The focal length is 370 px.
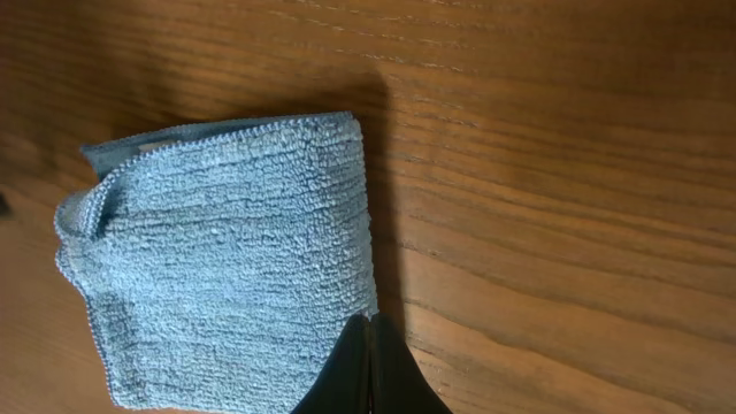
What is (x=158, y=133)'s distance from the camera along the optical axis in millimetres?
176

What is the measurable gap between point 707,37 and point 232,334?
0.212m

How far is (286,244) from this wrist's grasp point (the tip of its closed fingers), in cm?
6.2

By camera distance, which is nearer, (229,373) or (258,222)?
(258,222)

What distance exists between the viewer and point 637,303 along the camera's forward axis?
0.145m

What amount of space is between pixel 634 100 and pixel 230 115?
16.6 centimetres

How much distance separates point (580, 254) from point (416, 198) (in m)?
0.068

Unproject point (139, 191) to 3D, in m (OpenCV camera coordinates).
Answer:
(-0.096, -0.006, 0.158)

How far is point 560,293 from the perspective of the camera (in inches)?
6.00

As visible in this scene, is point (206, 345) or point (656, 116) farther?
point (206, 345)

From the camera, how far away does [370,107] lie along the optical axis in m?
0.158

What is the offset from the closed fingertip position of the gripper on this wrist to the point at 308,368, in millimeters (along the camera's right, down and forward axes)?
(-24, 35, 63)

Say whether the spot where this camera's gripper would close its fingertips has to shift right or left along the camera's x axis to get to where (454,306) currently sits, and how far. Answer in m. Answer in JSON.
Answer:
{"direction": "right", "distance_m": 0.040}

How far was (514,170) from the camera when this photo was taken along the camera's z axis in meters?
0.148

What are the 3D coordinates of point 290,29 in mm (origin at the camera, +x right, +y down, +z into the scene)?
(-32, -76, 161)

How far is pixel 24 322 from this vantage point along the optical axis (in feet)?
0.820

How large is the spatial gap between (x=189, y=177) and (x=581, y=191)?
15.4 centimetres

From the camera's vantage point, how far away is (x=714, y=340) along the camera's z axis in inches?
5.53

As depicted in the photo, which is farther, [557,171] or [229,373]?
[229,373]

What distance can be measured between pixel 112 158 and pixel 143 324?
8.2cm

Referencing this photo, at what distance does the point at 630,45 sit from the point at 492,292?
10.5cm

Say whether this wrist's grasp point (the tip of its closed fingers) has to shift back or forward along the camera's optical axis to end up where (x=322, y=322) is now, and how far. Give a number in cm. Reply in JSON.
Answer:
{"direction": "forward", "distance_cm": 5.6}

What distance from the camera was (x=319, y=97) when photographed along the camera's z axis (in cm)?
16.4

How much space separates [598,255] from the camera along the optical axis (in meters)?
0.146

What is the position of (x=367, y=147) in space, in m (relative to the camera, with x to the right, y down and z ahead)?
(0.001, -0.025, 0.162)
